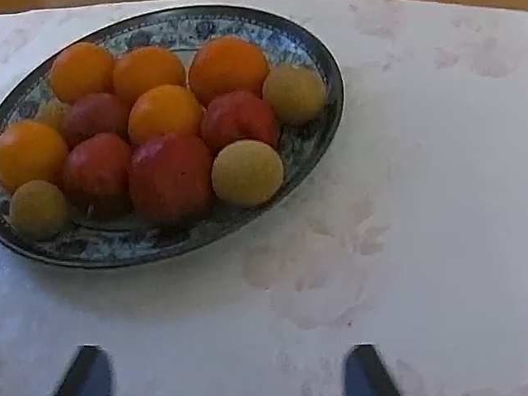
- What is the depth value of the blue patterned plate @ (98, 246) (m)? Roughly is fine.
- Somewhere near 0.19 m.
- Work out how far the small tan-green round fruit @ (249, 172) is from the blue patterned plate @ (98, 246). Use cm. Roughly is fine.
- They're about 7 cm apart.
